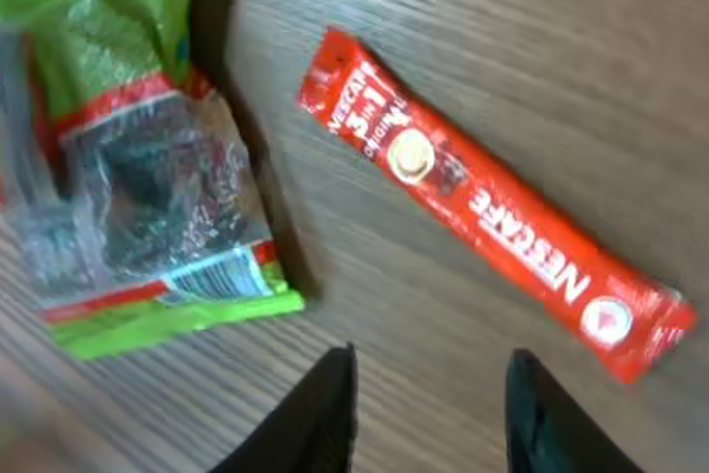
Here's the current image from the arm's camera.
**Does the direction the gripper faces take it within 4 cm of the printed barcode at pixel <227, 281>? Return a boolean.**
false

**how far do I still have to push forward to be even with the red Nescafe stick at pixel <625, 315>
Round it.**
7 cm

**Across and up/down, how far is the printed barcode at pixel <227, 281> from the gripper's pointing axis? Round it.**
left by 8 cm, down by 5 cm

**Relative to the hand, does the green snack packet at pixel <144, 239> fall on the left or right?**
left

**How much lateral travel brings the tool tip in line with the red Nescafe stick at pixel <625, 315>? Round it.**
right by 6 cm

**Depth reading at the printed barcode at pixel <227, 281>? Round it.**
21 cm

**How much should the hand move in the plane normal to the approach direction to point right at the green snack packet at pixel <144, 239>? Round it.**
left by 11 cm, down by 4 cm

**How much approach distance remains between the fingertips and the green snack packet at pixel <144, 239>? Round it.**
11 cm

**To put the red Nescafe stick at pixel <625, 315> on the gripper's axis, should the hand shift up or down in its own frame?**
down

